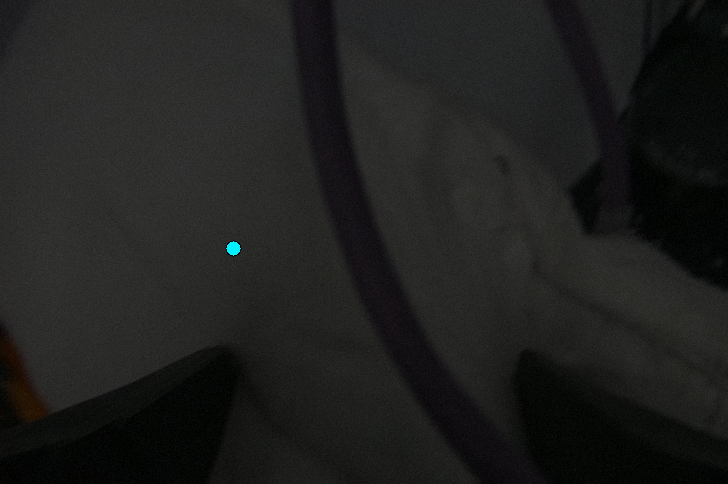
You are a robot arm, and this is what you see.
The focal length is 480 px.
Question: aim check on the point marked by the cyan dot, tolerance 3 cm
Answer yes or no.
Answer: no

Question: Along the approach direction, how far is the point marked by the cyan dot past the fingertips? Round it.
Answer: The point marked by the cyan dot: 2 cm.

